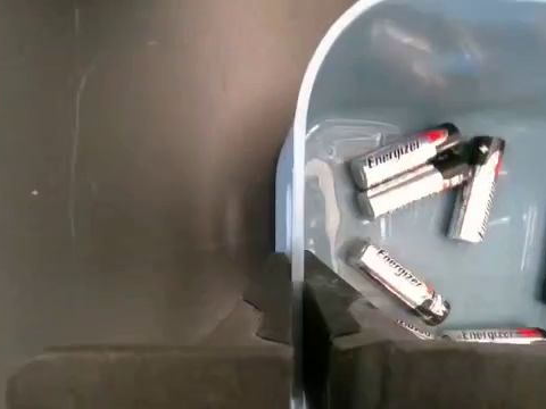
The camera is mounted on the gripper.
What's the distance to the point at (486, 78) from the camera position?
0.154 m
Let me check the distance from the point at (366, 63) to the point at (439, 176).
0.065 m
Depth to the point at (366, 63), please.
0.139 m
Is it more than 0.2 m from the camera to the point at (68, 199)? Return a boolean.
false
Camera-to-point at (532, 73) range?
0.151 m
